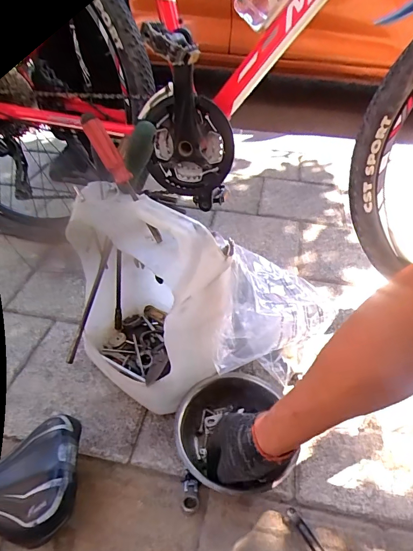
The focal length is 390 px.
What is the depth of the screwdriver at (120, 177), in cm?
49.3
